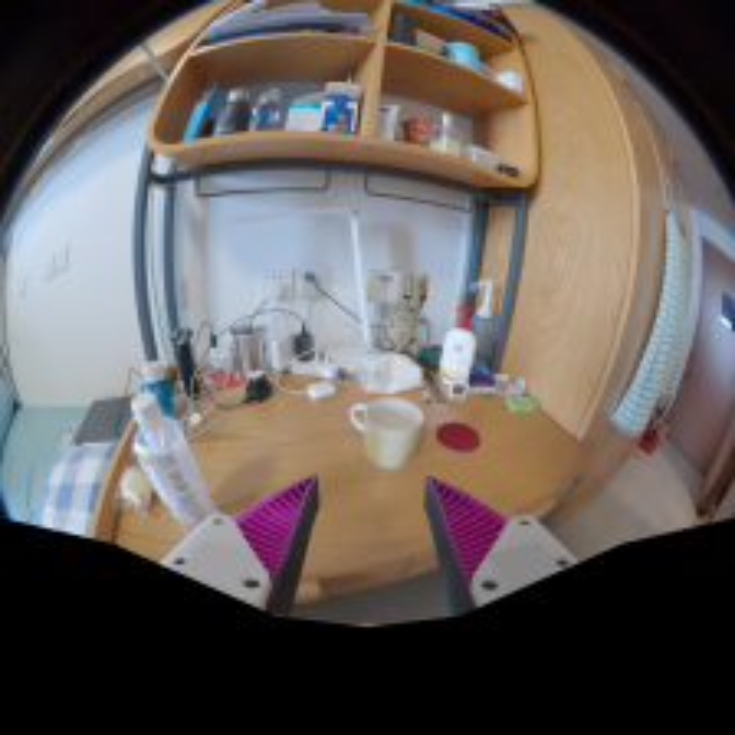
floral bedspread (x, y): Not visible.
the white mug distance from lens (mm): 398
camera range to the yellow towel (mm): No yellow towel visible.
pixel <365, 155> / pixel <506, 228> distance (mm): 425
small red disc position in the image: <461, 434>
